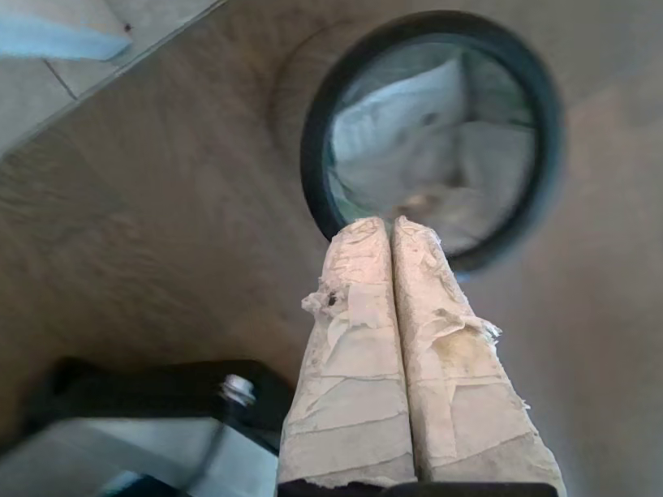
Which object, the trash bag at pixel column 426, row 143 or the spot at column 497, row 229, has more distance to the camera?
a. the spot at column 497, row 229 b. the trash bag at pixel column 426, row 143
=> b. the trash bag at pixel column 426, row 143
